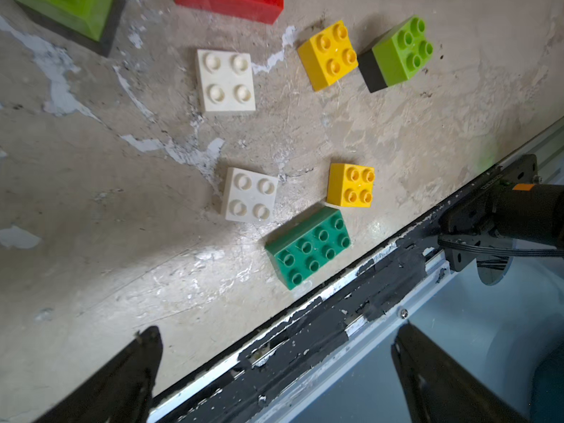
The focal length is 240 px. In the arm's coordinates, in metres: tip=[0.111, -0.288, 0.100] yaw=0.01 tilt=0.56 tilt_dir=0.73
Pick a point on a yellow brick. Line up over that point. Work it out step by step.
Yellow brick: pixel (326, 53)
Spot straight below the gripper: (229, 262)
Offset right in the picture ≈ 0.067 m
Offset up in the picture ≈ 0.141 m
Picture right, in the arm's axes = (cos(yaw), sin(yaw)) = (cos(0.01), sin(0.01)) = (1.000, 0.010)
Picture up, in the arm's axes = (-sin(yaw), cos(yaw)) = (-0.010, 1.000)
Move = offset right × picture right + offset up × picture up = 0.067 × (1.000, 0.010) + 0.141 × (-0.010, 1.000) = (0.066, 0.142) m
Goal = tip + move = (0.111, -0.288) + (0.066, 0.142) = (0.177, -0.146) m
Length of the move = √(0.066² + 0.142²) = 0.157 m
Already lined up (within 0.02 m)? 0.157 ≥ 0.02, so no
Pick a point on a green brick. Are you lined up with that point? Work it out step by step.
Green brick: pixel (314, 242)
Spot straight below the gripper: (229, 262)
Offset right in the picture ≈ 0.061 m
Offset up in the picture ≈ 0.012 m
Picture right, in the arm's axes = (cos(yaw), sin(yaw)) = (cos(0.01), sin(0.01)) = (1.000, 0.010)
Picture up, in the arm's axes = (-sin(yaw), cos(yaw)) = (-0.010, 1.000)
Move = offset right × picture right + offset up × picture up = 0.061 × (1.000, 0.010) + 0.012 × (-0.010, 1.000) = (0.061, 0.013) m
Goal = tip + move = (0.111, -0.288) + (0.061, 0.013) = (0.172, -0.275) m
Length of the move = √(0.061² + 0.013²) = 0.062 m
Lined up (within 0.02 m)? 0.062 ≥ 0.02, so no
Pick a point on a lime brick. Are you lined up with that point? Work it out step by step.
Lime brick: pixel (79, 10)
Spot straight below the gripper: (229, 262)
Offset right in the picture ≈ -0.069 m
Offset up in the picture ≈ 0.126 m
Picture right, in the arm's axes = (cos(yaw), sin(yaw)) = (cos(0.01), sin(0.01)) = (1.000, 0.010)
Picture up, in the arm's axes = (-sin(yaw), cos(yaw)) = (-0.010, 1.000)
Move = offset right × picture right + offset up × picture up = -0.069 × (1.000, 0.010) + 0.126 × (-0.010, 1.000) = (-0.070, 0.125) m
Goal = tip + move = (0.111, -0.288) + (-0.070, 0.125) = (0.041, -0.163) m
Length of the move = √((-0.070)² + 0.125²) = 0.143 m
Lined up (within 0.02 m)? 0.143 ≥ 0.02, so no
